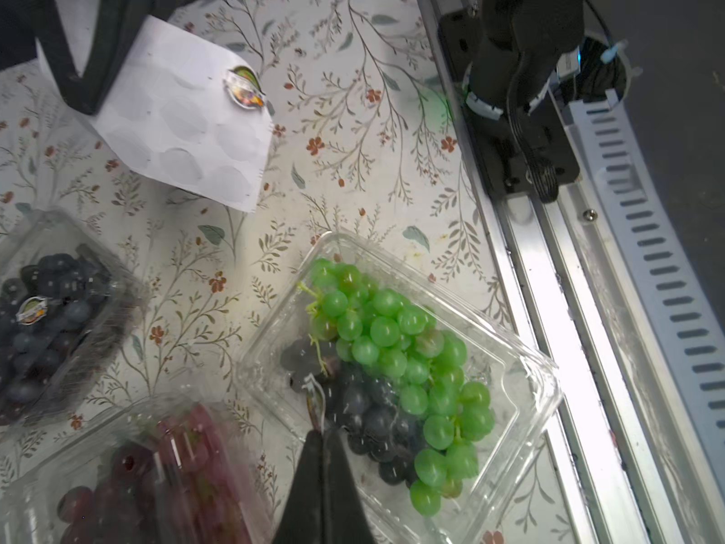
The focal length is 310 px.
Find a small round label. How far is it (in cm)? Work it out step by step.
Location: (35, 307)
Endpoints: (17, 321), (46, 298)
Apparent size = √((46 - 17)² + (321 - 298)²) = 37 px
Real size ≈ 2.8 cm
Distance from the camera = focal length × real size / apparent size = 310 × 2.8 / 37 = 23.5 cm
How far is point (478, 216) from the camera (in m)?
0.269
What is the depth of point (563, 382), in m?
0.227
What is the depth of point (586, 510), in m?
0.205
